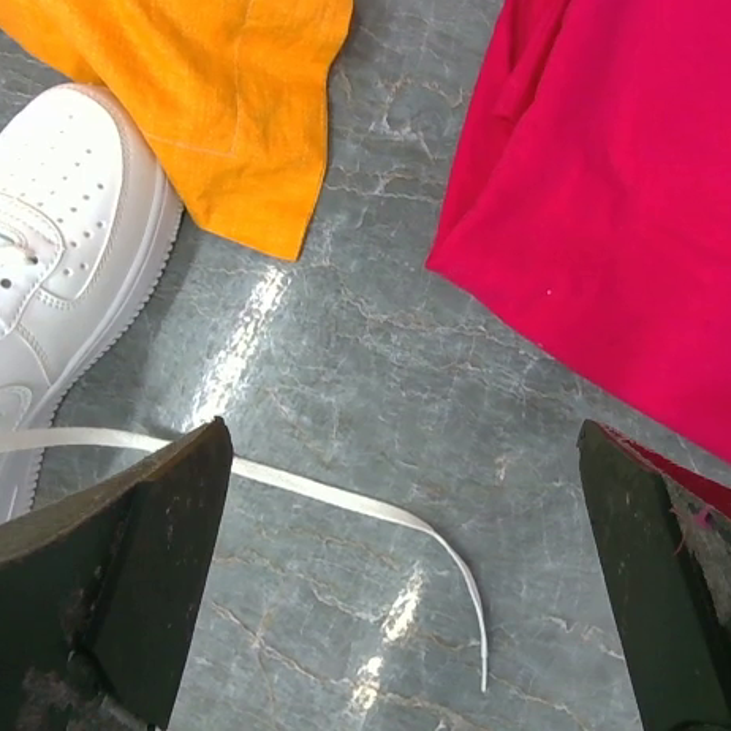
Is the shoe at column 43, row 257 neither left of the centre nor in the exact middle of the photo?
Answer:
no
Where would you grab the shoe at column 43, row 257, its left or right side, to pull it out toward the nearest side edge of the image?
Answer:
left
